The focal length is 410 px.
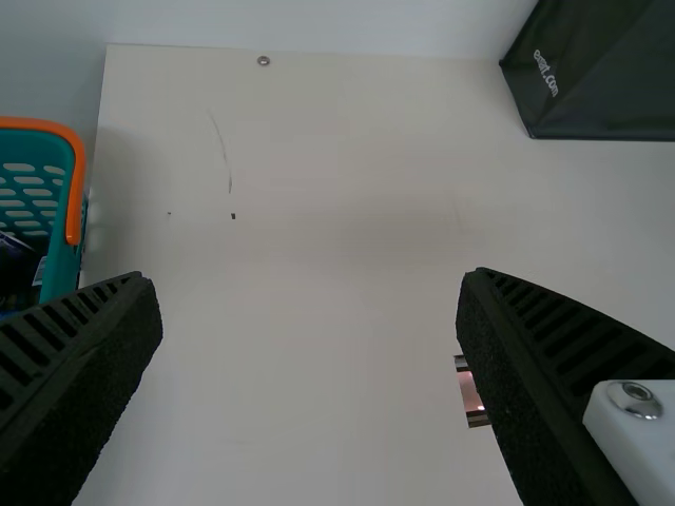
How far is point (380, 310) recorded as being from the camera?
37.4 centimetres

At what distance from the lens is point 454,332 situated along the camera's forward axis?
377mm

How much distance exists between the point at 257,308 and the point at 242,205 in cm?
10.4

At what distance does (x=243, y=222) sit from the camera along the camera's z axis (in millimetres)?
390

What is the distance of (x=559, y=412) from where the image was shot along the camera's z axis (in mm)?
70

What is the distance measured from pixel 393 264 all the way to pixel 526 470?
1.055ft

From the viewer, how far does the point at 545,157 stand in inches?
19.13

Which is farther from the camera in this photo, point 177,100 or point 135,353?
point 177,100

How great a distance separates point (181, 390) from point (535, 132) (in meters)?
0.46

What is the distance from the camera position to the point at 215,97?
0.45m

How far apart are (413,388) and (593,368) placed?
0.958ft

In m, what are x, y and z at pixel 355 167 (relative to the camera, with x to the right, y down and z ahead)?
(0.019, -0.084, 0.437)

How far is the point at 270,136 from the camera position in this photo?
0.44 meters

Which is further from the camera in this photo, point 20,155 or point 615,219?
point 615,219

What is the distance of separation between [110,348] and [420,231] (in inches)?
13.99

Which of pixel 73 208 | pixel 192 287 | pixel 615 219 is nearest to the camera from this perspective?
pixel 73 208

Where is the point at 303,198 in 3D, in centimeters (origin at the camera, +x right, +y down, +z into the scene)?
(-3.4, -4.7, 41.1)

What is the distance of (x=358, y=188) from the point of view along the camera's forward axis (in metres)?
0.43

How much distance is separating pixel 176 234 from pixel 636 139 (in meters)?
0.56

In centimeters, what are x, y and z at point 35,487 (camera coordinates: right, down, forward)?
(-4.9, 3.9, 6.6)

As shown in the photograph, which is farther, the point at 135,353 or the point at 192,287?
the point at 192,287

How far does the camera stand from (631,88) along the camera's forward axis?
43.0 cm

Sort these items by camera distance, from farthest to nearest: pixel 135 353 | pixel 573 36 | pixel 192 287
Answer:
pixel 573 36 → pixel 192 287 → pixel 135 353
